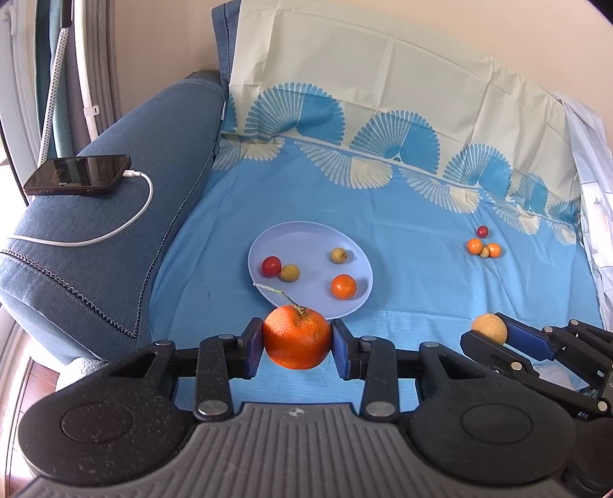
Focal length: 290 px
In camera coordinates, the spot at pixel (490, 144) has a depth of sixty-seven centimetres.
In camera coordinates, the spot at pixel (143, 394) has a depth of six centimetres.
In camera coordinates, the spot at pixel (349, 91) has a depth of sixty-two centimetres.
